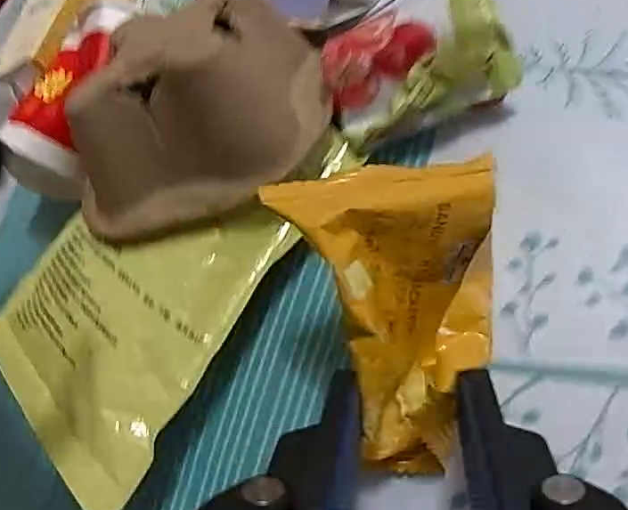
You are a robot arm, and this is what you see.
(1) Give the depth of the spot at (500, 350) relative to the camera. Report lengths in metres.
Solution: Roughly 0.136 m from the viewpoint.
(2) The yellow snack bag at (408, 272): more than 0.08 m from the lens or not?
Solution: yes
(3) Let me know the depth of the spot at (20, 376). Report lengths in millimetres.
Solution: About 184 mm from the camera.
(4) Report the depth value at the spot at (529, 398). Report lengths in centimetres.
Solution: 12.9 cm, roughly.
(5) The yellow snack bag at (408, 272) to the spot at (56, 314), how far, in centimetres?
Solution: They're about 13.1 cm apart.
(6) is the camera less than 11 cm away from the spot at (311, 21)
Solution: no
